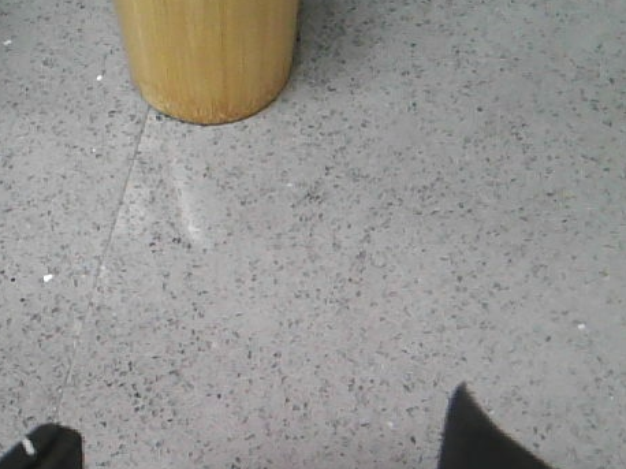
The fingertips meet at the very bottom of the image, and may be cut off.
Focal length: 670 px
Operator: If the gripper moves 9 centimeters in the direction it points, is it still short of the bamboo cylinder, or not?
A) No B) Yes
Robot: B
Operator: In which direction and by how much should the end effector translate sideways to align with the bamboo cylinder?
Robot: Left: 1.9 centimeters.
